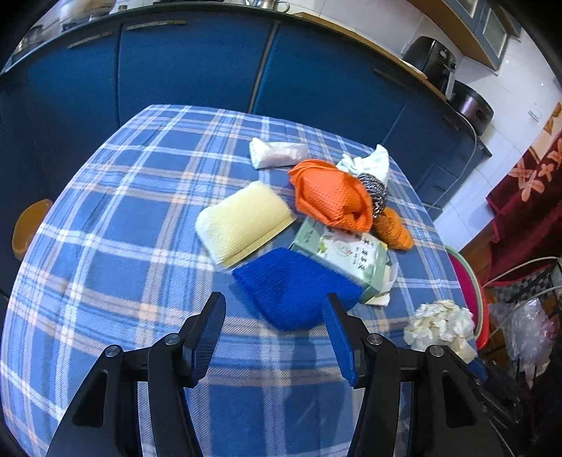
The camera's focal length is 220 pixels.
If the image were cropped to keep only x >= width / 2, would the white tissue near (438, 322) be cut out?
no

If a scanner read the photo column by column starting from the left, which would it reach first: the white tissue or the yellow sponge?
the yellow sponge

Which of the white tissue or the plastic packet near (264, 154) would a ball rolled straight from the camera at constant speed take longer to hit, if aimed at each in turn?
the plastic packet

